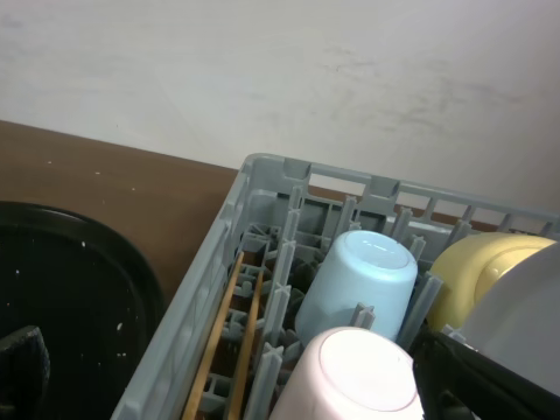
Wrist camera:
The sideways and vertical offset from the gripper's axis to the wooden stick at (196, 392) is 2 centimetres left and 14 centimetres down.
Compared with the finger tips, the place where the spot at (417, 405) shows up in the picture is lower.
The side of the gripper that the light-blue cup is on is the right.
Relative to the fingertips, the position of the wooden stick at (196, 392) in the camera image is lower.
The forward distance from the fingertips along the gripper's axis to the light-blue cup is 13 centimetres.
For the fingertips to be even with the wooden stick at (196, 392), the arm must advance 10 centimetres.
